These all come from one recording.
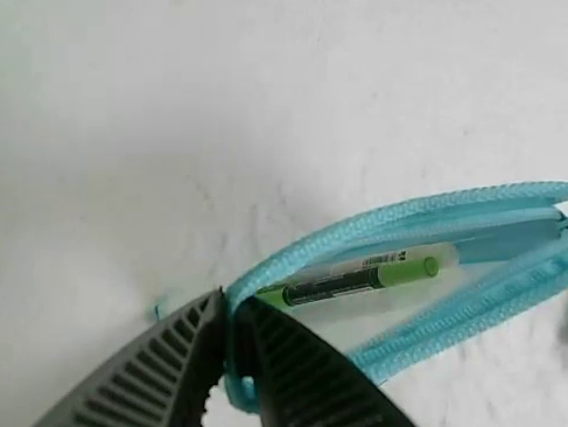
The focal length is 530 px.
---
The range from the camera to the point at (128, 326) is three hundred twenty-seven millimetres.
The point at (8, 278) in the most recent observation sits three hundred thirty-three millimetres from the camera.
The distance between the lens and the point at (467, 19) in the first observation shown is four hundred seventeen millimetres.
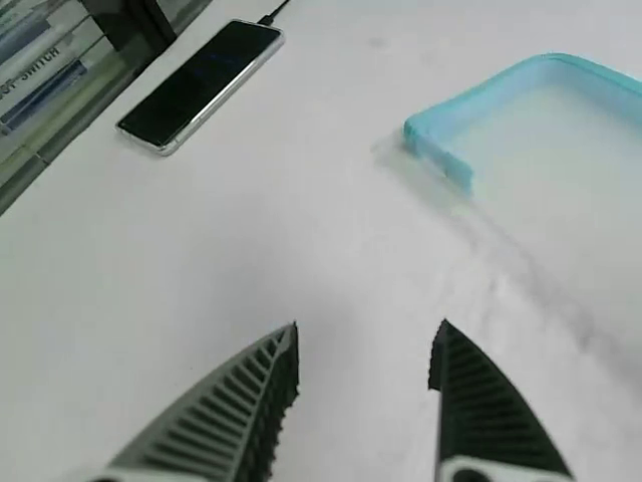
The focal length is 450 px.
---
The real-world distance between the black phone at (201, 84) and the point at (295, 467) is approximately three hundred sixty-nine millimetres.
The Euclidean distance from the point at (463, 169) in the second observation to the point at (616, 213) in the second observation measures eighty-seven millimetres.
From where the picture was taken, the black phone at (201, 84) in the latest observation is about four hundred fifty-eight millimetres away.
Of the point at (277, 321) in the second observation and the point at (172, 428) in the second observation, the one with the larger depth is the point at (277, 321) in the second observation.
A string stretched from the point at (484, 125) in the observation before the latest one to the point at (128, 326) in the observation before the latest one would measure two hundred eighty-one millimetres.
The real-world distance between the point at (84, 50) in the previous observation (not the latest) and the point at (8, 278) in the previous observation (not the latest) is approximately one hundred seventy-nine millimetres.
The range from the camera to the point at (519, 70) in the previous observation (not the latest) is four hundred three millimetres.
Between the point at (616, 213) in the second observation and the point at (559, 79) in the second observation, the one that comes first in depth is the point at (616, 213) in the second observation.
